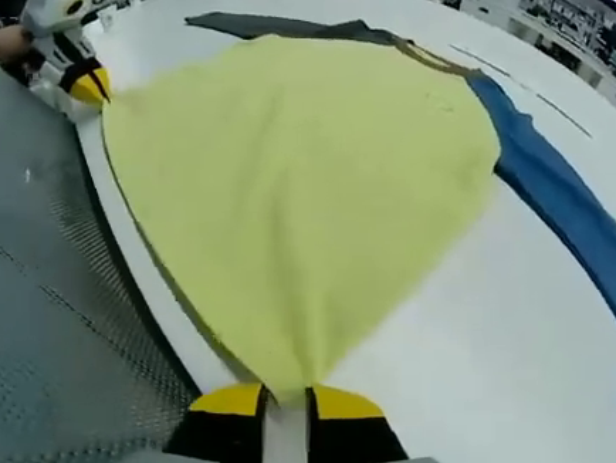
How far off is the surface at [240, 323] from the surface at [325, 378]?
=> 4.7 cm
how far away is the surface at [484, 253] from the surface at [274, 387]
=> 14.0 cm
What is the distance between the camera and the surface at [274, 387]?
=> 11.5 cm
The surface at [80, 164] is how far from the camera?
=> 21.4 cm
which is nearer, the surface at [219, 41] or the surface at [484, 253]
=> The surface at [484, 253]
